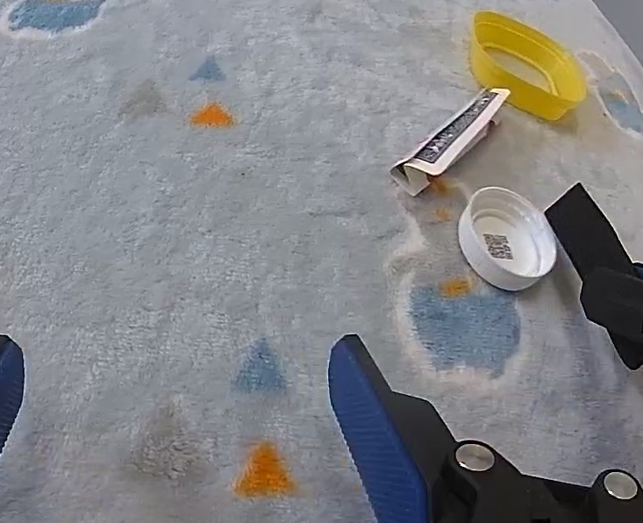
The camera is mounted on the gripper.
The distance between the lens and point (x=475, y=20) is 27.4cm.
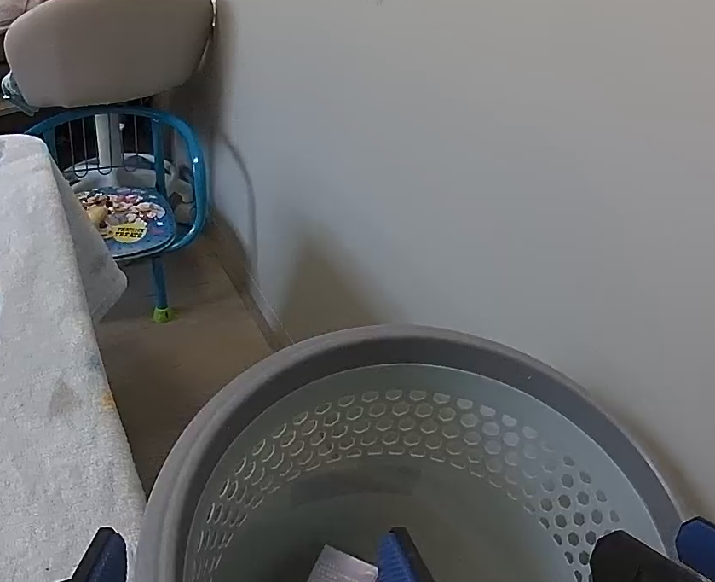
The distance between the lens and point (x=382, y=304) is 59.7cm.
